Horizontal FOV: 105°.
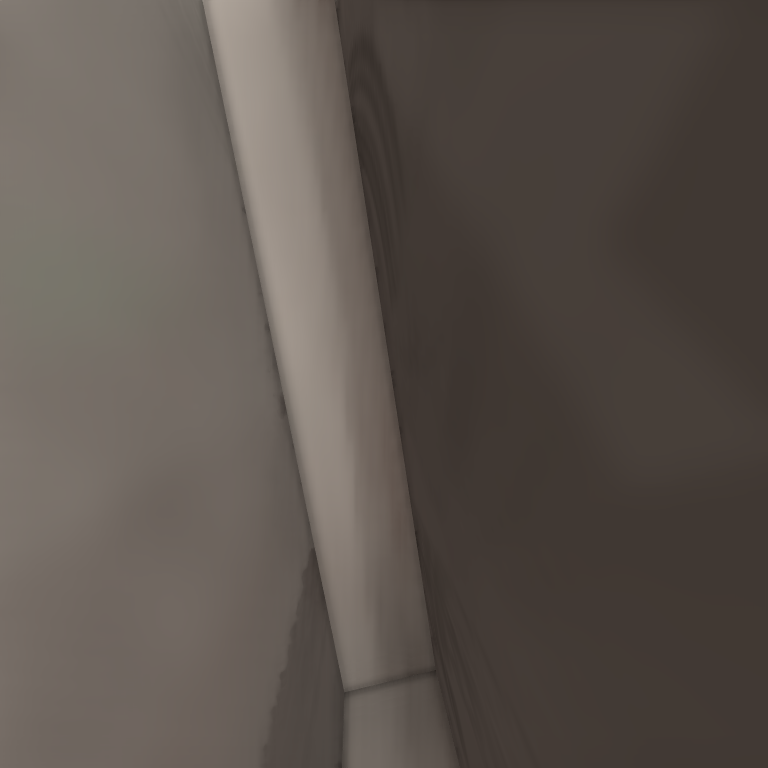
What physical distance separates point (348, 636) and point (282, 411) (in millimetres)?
395

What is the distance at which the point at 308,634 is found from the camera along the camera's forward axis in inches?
14.14

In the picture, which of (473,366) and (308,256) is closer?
(473,366)

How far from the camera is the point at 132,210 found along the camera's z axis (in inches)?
6.69

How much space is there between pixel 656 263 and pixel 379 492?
0.458 m

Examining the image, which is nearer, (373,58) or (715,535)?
(715,535)

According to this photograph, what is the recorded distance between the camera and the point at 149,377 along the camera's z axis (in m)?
0.161

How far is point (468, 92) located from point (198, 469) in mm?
230

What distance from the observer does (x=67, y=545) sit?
0.106 metres

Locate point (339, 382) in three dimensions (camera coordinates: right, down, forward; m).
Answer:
(-0.065, -0.002, 0.430)

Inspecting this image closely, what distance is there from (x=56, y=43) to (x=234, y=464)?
0.251 meters

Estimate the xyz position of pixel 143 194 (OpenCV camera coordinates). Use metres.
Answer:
(-0.150, -0.118, 0.182)

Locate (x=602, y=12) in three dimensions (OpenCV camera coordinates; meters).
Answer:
(0.033, -0.057, 0.045)

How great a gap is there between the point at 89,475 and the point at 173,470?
0.051m

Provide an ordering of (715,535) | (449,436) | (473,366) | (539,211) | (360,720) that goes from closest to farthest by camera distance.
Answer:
1. (715,535)
2. (539,211)
3. (473,366)
4. (449,436)
5. (360,720)

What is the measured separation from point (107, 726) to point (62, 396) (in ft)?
0.410

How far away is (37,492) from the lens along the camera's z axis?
0.327ft

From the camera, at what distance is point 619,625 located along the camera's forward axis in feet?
0.203

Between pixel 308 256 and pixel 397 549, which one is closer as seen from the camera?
pixel 308 256

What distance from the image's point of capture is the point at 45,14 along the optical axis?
0.134 metres

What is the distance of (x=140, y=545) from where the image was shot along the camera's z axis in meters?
0.137

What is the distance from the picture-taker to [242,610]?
21.7cm

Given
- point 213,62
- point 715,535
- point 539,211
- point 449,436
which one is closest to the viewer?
point 715,535
